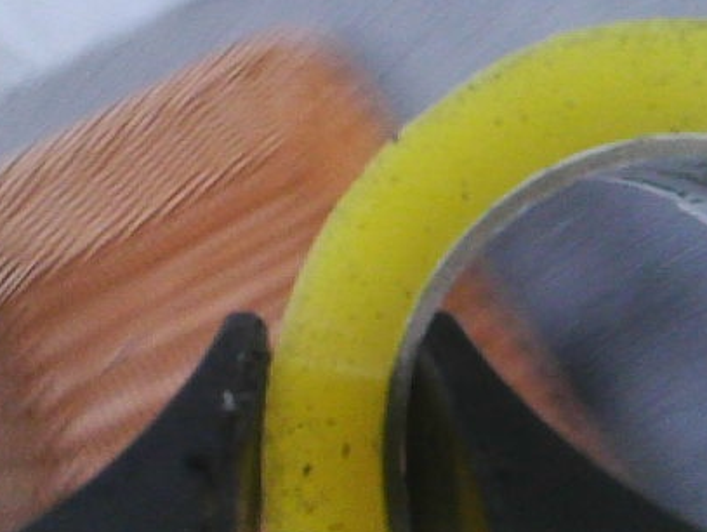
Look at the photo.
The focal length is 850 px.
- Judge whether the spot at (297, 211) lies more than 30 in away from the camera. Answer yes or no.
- No.
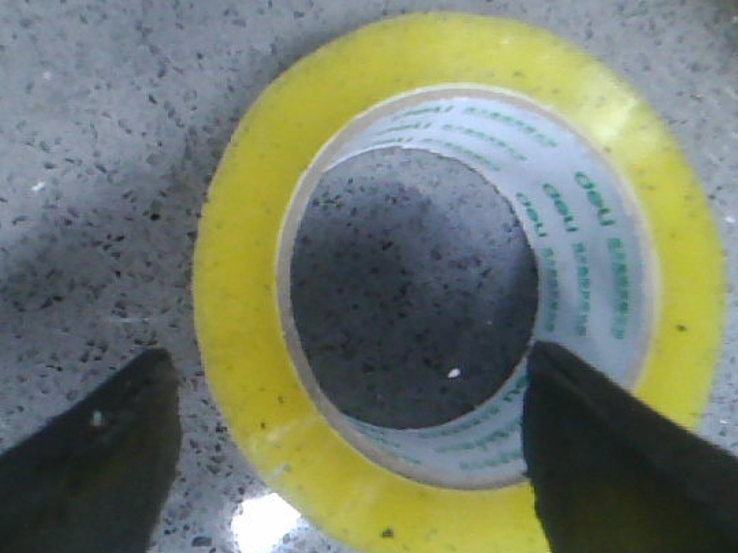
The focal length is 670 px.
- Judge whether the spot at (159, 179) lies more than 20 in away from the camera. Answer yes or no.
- No.
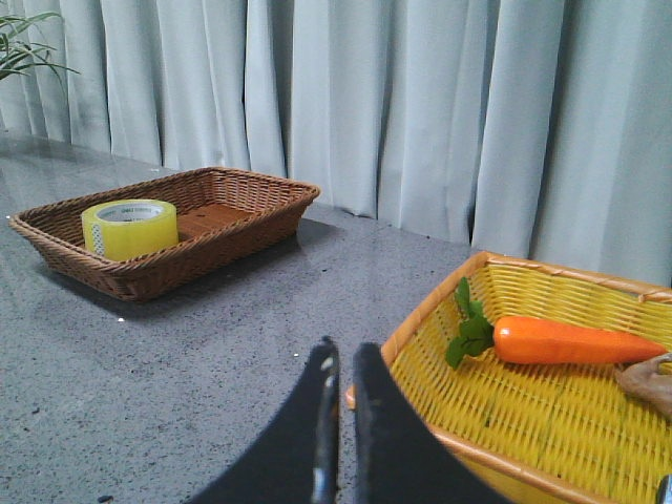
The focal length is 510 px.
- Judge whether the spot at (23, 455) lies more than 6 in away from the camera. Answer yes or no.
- Yes.
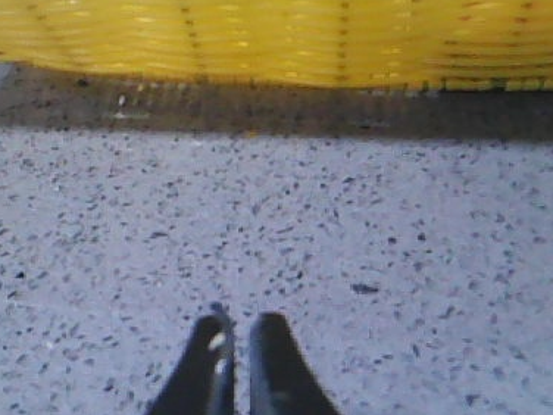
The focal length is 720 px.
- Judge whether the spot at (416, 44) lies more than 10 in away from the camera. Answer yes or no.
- No.
